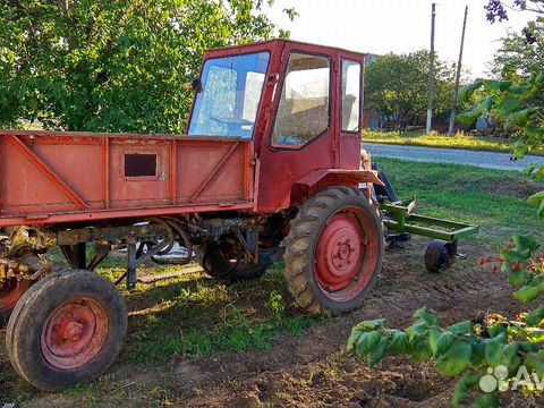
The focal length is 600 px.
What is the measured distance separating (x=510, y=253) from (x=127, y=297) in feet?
15.1

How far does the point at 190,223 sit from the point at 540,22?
3.43 metres

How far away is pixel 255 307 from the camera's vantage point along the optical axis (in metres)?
5.77

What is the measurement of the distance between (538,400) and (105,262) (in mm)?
4941

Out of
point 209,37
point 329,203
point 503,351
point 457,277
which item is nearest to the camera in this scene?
point 503,351

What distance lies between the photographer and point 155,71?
8.85 meters

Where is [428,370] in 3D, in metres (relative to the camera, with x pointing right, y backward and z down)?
(1.13, -4.41, 1.20)

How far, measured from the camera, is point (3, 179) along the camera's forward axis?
11.9 ft

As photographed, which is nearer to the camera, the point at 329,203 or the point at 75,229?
the point at 75,229

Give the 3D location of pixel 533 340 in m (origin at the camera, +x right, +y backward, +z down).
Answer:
(0.86, -2.02, 0.45)

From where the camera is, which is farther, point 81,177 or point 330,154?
point 330,154

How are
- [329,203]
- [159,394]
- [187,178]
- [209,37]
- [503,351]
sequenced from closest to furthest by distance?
[503,351] < [159,394] < [187,178] < [329,203] < [209,37]

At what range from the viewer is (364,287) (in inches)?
239

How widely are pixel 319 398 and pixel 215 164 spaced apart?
77.5 inches

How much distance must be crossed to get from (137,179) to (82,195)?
17.1 inches

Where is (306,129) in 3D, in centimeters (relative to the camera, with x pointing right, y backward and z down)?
(32, -567, -70)

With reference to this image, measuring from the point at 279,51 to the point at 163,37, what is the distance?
13.3ft

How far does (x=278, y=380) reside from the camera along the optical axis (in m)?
4.17

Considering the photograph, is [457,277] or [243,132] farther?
[457,277]

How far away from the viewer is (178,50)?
8.86 m

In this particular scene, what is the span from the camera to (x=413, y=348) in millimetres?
1661

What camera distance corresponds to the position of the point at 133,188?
14.1ft

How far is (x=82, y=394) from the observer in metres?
3.95
